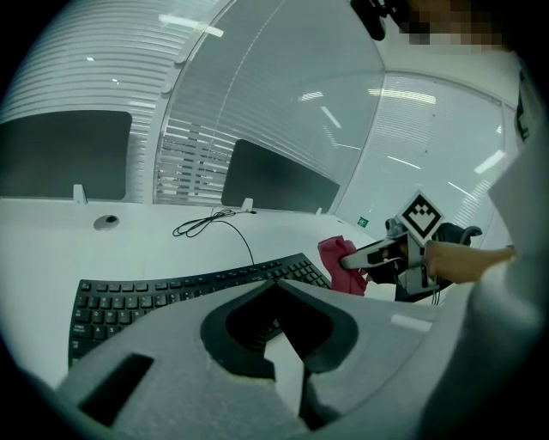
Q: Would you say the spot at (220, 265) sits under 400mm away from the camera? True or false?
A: true
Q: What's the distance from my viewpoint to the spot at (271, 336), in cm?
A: 14.4cm
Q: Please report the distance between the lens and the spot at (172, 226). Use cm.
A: 27.7cm
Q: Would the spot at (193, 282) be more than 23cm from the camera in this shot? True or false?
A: false
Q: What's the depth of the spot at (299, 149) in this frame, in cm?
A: 57.5cm
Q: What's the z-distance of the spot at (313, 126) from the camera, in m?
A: 0.550m
